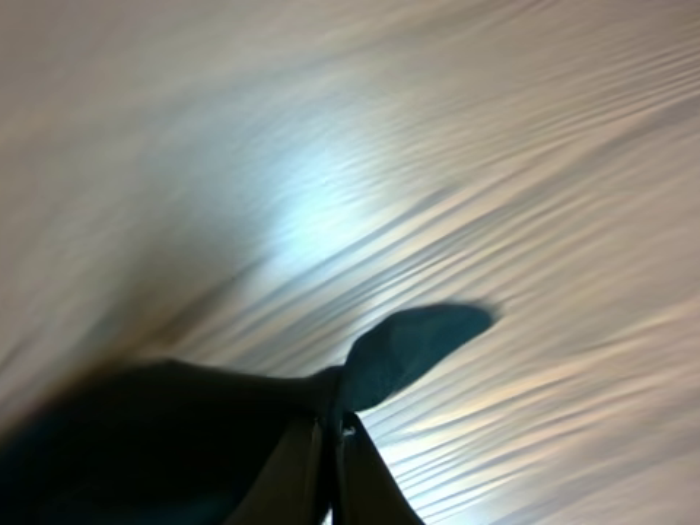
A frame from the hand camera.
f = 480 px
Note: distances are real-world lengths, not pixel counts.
How distant is the point at (236, 309) from the point at (305, 234)? A rough figure will do. -> 54 mm.
What distance separates the point at (236, 309) from the camera? A rough figure will do. -> 245 mm.
So is the point at (13, 312) further from the camera than 400 mm, would you say? Return a boolean. -> False
Kindly provide the distance between the point at (499, 432) and the point at (693, 416). A rough figure will do. -> 131 mm.
Estimate the true distance between the point at (531, 212) and the point at (13, 312). A rough figure will do. -> 281 mm.
